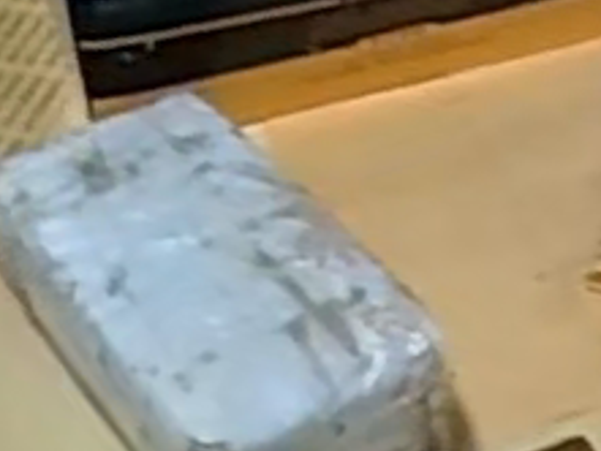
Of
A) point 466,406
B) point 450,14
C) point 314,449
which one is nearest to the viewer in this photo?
point 314,449

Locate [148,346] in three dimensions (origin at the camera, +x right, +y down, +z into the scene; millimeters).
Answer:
(-55, 44, 631)

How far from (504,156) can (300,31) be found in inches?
4.42

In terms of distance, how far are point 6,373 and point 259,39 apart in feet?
0.641

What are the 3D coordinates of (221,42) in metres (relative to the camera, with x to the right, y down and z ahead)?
(-0.036, -0.084, 0.787)

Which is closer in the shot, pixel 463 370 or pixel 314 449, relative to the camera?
pixel 314 449

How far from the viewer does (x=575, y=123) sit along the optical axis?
78.9 centimetres

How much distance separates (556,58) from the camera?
2.706 feet

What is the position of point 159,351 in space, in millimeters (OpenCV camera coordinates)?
(-50, 46, 628)

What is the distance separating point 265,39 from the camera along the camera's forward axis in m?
0.793

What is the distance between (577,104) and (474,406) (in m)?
0.189

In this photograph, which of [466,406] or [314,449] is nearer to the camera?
[314,449]

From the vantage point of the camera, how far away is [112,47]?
77.2cm

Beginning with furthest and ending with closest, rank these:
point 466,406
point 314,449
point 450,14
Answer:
point 450,14 → point 466,406 → point 314,449

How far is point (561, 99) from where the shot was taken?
802 mm

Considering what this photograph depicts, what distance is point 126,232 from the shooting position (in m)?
0.678

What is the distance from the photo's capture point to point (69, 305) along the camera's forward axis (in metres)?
0.657

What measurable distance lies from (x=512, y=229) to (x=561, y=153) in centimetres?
5.7

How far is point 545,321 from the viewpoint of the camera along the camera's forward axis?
70.0 centimetres

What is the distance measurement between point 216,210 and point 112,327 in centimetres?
6.8

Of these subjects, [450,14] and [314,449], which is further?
[450,14]

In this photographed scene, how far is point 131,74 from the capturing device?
78.0 cm

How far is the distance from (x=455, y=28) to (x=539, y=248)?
0.451 feet
